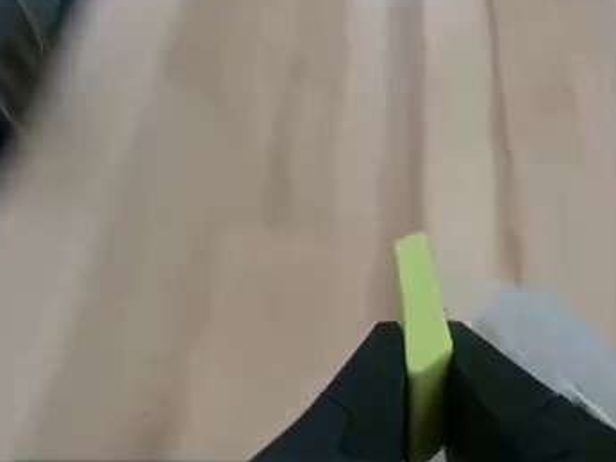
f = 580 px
**How far away from the viewer does the spot at (324,359) sit, in centimeters? No need to be exact.**
23 centimeters

**Can you estimate how far the spot at (577,143) is from the spot at (309,379), in centimeters? No need to be exact.**
20 centimeters

**I need the actual distance from the spot at (100,245) to the spot at (504,52), not the on-screen one. Report lengths in centimeters. No need to be exact.**
26 centimeters

**When you look at this picture and think about how far things are from the camera, which would you say is nearer, the spot at (577,143) or the spot at (309,379)?**
the spot at (309,379)

**Is the spot at (100,245) nearer the camera than the spot at (504,52) is? True or false?**
true

